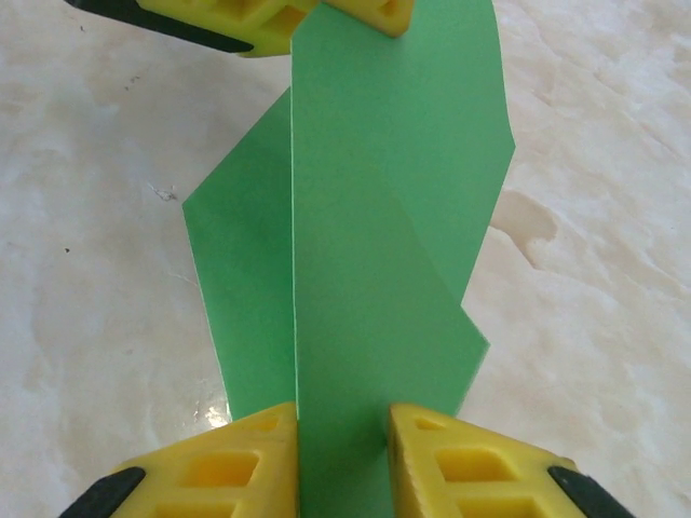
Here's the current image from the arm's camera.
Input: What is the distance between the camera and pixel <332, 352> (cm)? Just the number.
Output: 9.1
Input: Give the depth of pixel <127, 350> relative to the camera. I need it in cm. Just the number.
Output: 11.9
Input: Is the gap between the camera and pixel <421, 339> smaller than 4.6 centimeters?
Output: no
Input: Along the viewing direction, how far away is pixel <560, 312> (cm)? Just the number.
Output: 14.9
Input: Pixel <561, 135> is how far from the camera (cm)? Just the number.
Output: 19.4
